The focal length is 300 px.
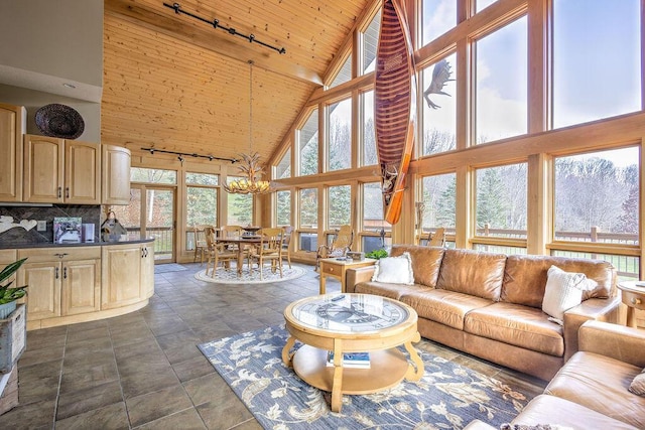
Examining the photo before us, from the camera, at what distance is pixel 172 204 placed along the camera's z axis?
804cm

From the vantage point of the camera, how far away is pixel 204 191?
8539mm

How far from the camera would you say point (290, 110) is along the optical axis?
8.23 metres

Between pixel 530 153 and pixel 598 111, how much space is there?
78cm

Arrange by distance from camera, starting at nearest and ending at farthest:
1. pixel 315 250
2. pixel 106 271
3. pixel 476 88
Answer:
pixel 106 271 → pixel 476 88 → pixel 315 250

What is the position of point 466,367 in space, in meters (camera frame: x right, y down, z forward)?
(1.17, 1.24, 2.46)

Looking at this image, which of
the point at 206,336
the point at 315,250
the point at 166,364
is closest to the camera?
the point at 166,364

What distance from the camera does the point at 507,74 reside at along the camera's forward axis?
4480 mm

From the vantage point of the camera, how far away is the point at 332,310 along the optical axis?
2.49 meters

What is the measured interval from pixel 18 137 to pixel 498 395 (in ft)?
17.3

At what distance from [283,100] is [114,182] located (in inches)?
197

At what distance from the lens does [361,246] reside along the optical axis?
680cm

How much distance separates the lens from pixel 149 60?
5863 millimetres

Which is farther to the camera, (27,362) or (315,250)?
(315,250)

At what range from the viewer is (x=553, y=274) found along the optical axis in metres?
2.54

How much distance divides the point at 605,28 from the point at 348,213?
16.6 ft

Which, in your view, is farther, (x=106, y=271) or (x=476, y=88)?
(x=476, y=88)

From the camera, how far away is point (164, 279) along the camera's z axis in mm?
5781

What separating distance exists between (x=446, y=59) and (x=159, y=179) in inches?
279

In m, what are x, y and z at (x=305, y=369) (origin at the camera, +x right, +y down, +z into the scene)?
(-0.12, 1.15, 2.24)

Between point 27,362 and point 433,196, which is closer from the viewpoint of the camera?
point 27,362

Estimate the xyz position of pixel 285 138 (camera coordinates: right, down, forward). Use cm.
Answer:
(-108, -225, 886)

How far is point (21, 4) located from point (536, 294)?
594 cm
